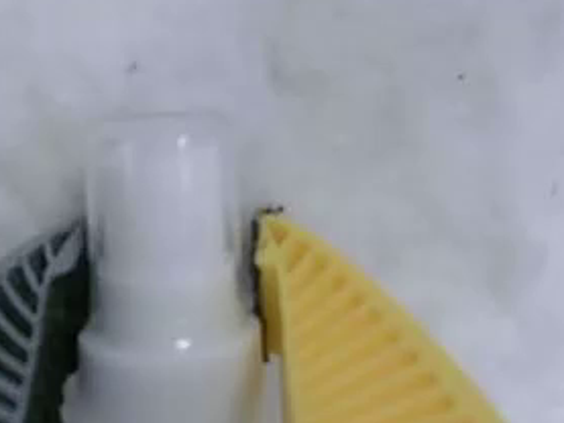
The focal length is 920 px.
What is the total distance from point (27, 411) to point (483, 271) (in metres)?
0.081

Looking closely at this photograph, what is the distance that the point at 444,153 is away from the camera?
0.491 ft

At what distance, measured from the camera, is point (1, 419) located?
9.5 centimetres

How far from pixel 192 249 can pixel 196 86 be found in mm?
34

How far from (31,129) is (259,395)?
0.053 metres

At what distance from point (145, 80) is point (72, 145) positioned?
0.015 m

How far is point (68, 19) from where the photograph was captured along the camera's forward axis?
0.137 meters

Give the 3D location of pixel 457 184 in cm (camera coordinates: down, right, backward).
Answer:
(-0.5, 2.8, -15.0)

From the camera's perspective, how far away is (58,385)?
0.109 metres

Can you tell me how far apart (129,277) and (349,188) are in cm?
4.4

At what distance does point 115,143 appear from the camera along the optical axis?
11.9 cm

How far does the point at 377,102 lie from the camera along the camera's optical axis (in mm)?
147

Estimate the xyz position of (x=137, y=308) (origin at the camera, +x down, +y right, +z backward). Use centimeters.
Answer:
(1.2, -1.8, -11.8)

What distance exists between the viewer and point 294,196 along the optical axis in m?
0.147

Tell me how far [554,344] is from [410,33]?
55 mm

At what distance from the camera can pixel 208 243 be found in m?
0.120

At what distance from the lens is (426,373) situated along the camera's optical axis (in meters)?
0.106

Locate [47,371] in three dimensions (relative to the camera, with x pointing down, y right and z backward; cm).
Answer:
(1.8, -2.7, -10.7)
